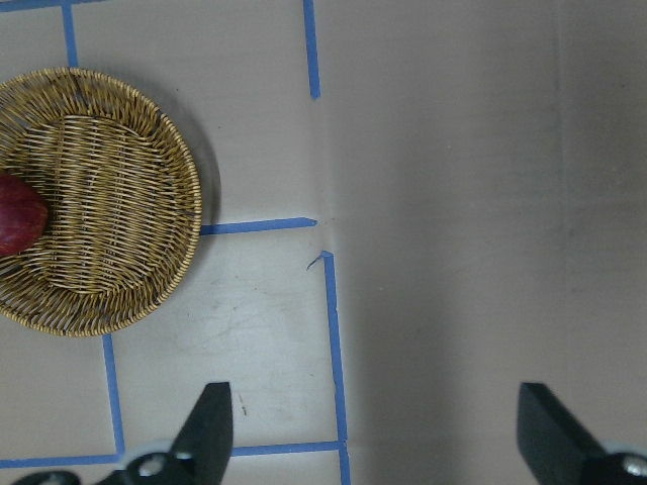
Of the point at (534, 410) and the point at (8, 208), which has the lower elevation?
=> the point at (8, 208)
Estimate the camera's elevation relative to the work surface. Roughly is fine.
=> 47 centimeters
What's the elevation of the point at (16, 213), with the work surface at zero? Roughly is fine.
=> 6 centimeters
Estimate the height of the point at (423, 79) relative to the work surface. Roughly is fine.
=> 0 centimeters
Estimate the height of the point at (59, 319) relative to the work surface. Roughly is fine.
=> 3 centimeters
